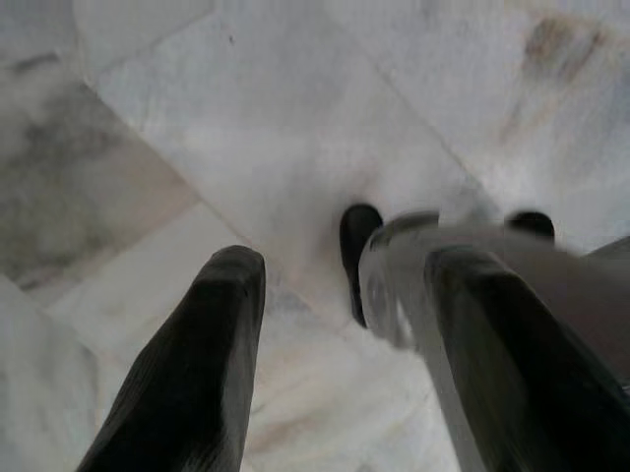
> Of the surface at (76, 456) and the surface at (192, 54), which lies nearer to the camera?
the surface at (192, 54)
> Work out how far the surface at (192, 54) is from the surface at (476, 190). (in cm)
47.2 centimeters
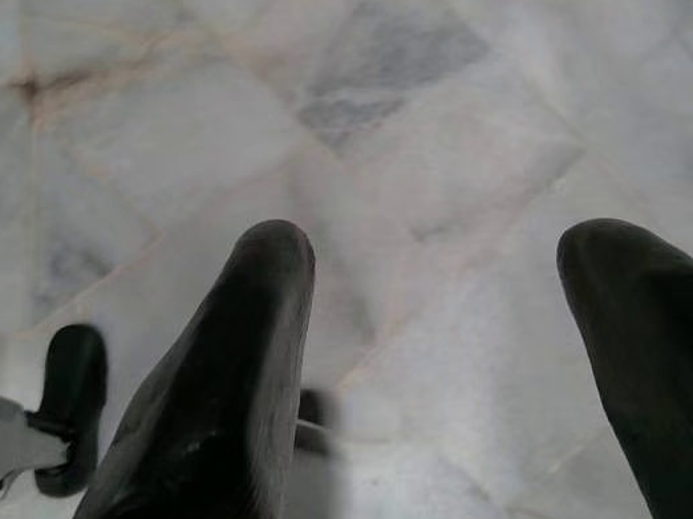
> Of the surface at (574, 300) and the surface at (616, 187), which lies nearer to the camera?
the surface at (574, 300)
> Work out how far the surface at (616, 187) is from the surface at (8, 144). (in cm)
78.0 centimeters
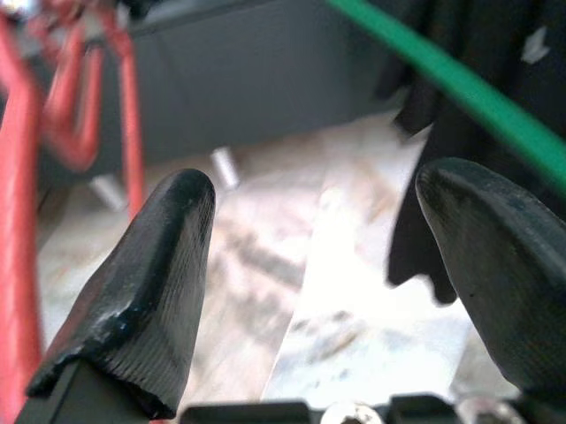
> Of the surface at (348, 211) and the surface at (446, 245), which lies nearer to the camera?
the surface at (446, 245)
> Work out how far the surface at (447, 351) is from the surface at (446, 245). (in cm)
76.7 centimeters
